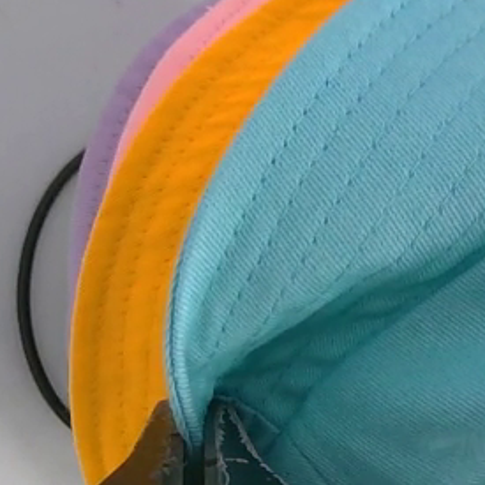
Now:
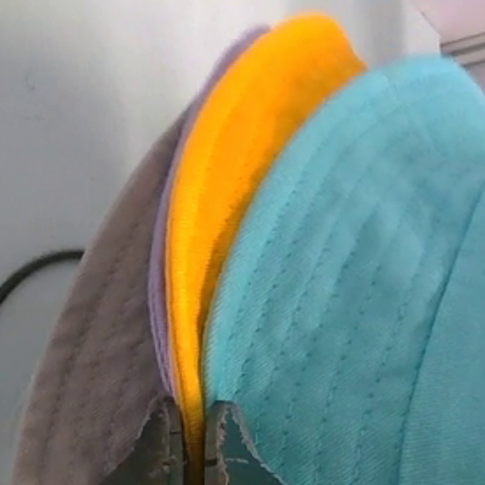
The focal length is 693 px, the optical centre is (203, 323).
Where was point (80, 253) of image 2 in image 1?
hidden
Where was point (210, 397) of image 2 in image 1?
moved
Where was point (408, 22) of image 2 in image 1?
out of view
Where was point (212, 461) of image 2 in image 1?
on the gripper
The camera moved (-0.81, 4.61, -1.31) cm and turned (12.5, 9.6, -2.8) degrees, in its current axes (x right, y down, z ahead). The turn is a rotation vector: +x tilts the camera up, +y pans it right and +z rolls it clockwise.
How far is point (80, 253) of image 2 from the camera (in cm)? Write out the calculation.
Match in image 1: hidden, so can't triangulate
Depth ≈ 32.4 cm
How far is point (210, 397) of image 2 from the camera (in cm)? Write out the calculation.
Match in image 1: it moved, so can't triangulate
Depth ≈ 14.6 cm
